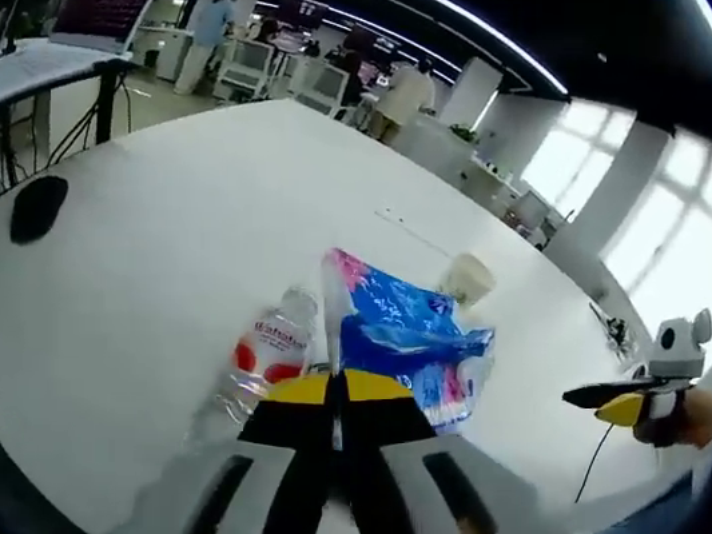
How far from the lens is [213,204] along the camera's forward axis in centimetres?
32.0

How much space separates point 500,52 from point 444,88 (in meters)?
1.676

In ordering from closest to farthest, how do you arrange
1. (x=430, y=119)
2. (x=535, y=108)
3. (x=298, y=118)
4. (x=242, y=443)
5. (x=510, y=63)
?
(x=242, y=443), (x=298, y=118), (x=430, y=119), (x=510, y=63), (x=535, y=108)

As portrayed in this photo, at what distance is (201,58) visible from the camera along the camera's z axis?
2270 mm

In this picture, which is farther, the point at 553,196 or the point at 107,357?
the point at 553,196

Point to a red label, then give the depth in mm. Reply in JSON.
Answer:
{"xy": [262, 354], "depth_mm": 163}

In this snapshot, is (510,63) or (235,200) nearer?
(235,200)

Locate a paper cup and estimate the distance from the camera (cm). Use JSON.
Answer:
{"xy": [466, 278], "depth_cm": 33.2}

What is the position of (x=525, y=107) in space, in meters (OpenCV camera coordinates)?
(3.543, -3.140, 4.299)

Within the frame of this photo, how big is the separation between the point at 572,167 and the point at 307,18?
3.856 m

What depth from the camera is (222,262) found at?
0.878 feet

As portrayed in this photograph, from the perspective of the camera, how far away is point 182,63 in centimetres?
243.1

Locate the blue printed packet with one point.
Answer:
(402, 333)

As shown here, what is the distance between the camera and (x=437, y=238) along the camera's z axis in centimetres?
58.0

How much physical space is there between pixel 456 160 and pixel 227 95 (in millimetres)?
2724

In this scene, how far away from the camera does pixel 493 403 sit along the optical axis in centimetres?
30.4

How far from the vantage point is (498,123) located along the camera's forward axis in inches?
206.85

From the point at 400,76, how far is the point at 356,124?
808 mm

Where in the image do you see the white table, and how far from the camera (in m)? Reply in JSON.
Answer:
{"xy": [155, 236], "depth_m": 0.240}

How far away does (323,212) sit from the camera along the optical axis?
43.3cm

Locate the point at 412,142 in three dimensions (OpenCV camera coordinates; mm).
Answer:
(345, -738, 1546)
